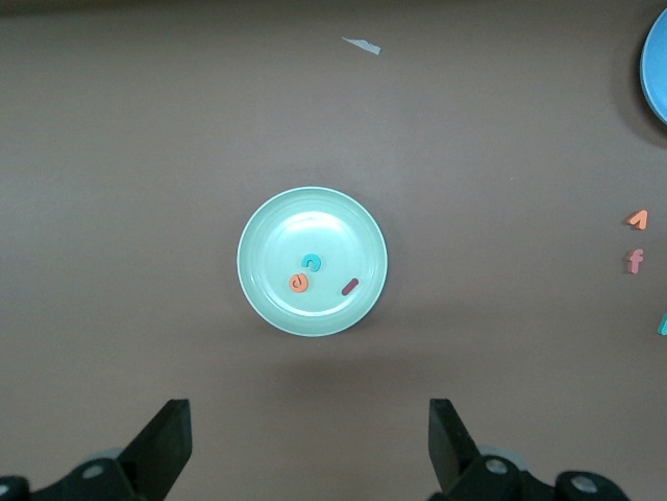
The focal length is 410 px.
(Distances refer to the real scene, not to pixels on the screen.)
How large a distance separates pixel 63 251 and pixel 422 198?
505 millimetres

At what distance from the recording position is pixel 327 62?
0.540 m

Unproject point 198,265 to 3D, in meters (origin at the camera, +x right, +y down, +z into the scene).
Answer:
(-0.191, 0.015, 0.559)

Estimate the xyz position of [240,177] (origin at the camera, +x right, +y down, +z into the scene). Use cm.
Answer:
(-13.2, -10.5, 55.1)

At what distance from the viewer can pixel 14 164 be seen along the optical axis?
557mm

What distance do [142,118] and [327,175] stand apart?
266 mm

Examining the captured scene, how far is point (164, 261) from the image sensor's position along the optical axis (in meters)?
0.559

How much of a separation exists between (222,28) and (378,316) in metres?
0.444

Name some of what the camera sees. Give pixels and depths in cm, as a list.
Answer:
- green plate (313,219): 54.5 cm

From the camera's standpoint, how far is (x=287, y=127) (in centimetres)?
54.6

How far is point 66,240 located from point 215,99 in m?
0.287

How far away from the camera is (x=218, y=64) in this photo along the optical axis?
0.543 meters

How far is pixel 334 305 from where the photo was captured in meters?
0.550

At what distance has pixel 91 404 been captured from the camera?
57.3 cm

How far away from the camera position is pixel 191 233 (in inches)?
21.91
